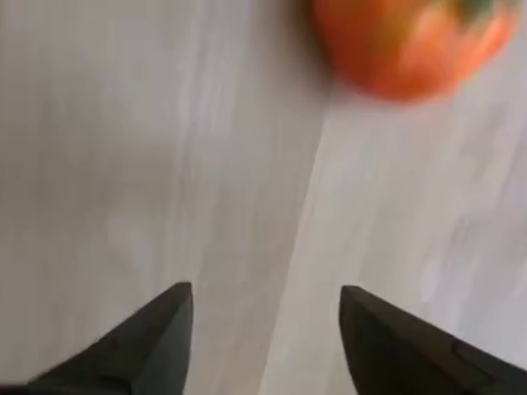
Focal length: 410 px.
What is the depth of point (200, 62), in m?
0.170
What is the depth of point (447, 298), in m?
0.262
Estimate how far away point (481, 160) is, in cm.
24.1
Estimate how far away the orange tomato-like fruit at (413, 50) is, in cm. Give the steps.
Actual span ≈ 6.4 cm
Opposite edges: (326, 50), (497, 50)
Span in the image = 497 - 326 = 171 px
Depth = focal length × actual span / span in the image = 410 × 6.4 / 171 = 15.3 cm
